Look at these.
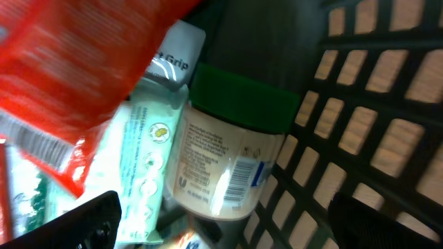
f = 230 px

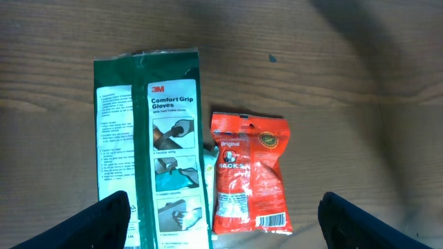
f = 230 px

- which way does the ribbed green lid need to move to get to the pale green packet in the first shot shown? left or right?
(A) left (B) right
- A
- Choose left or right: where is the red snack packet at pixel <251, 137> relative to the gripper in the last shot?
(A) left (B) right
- B
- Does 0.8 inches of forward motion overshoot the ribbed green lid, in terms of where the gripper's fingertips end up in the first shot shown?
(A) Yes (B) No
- B
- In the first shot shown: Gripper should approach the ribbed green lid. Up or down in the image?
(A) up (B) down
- A
